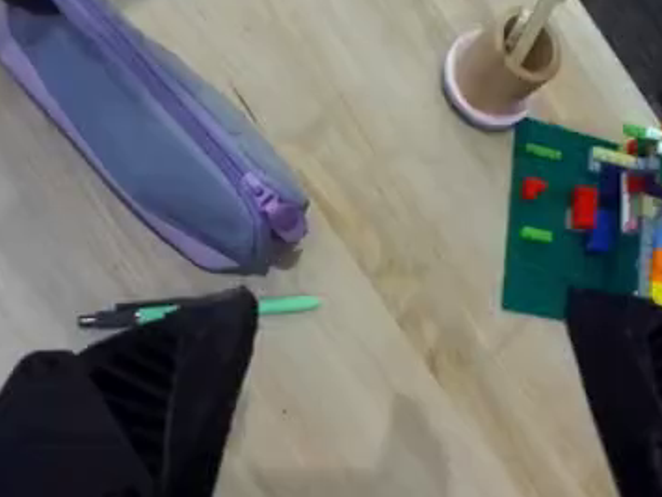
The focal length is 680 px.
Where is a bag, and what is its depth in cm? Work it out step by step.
Pixel: (186, 162)
Endpoints: (41, 15), (280, 254)
Span in pixels = sqrt((280 - 41)**2 + (254 - 15)**2) = 338 px
Real span ~ 19.3 cm
Depth = focal length * real span / span in pixels = 680 * 19.3 / 338 = 38.8 cm
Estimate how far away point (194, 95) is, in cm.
36.4
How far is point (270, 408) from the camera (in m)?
0.436
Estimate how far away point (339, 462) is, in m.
0.444
